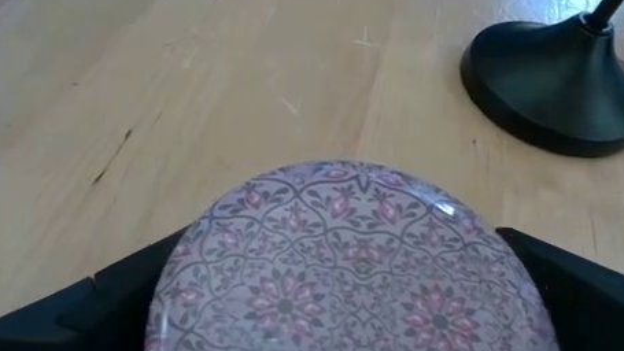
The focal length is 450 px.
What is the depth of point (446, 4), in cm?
17.5
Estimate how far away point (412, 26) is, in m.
0.16
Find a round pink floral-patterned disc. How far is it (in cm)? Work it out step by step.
Location: (349, 299)
Edges: (157, 285), (534, 285)
Apparent size = 534 − 157 = 377 px
Actual size ≈ 6.3 cm
Distance from the camera = focal length × actual size / apparent size = 450 × 6.3 / 377 = 7.5 cm
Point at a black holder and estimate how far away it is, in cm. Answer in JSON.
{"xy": [549, 82], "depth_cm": 14.2}
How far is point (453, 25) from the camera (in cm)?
16.7
